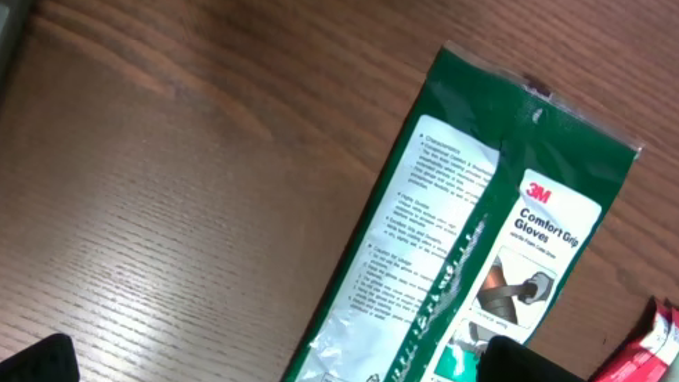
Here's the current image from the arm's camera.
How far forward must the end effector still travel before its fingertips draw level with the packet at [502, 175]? Approximately 17cm
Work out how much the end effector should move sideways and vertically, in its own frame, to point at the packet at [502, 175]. 13cm to the right / 3cm down
